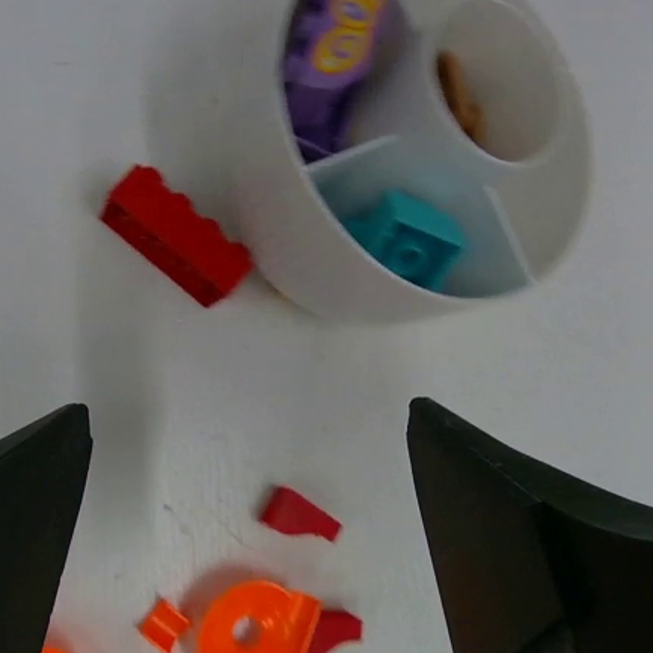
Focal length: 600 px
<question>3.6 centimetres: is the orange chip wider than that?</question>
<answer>No.</answer>
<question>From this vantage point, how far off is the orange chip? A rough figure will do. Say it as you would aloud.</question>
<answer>Twenty-five centimetres.</answer>
